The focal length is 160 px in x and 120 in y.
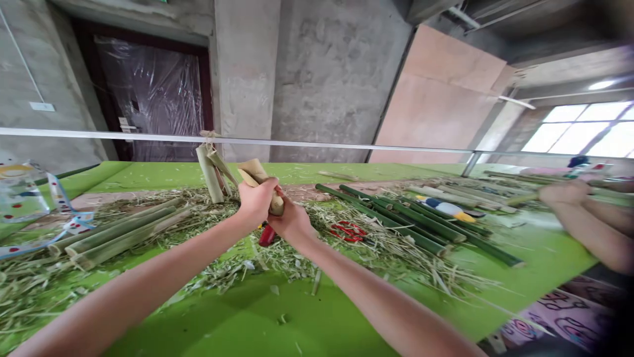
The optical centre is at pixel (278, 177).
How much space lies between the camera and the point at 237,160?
178.8 cm

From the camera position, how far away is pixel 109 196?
541 millimetres

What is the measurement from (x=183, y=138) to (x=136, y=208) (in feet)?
1.07

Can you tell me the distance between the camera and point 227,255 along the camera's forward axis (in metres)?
0.31

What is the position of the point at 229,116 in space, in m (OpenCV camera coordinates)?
(-0.468, -0.774, 1.496)

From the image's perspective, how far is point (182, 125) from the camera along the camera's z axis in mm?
1791

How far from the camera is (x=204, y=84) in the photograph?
159.5cm

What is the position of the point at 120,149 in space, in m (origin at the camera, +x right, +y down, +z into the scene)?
(-1.697, -0.408, 1.689)

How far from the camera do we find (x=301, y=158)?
2.58 meters

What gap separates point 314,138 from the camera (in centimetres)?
247.9

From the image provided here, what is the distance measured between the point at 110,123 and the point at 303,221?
2292mm

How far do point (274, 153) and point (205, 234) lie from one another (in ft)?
7.40

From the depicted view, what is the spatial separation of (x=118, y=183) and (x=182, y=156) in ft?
4.53

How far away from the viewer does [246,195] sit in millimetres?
254

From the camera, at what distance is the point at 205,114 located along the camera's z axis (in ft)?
5.76

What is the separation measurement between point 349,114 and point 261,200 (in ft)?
9.73

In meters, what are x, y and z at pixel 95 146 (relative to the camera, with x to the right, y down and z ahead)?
(-1.724, -0.388, 1.484)
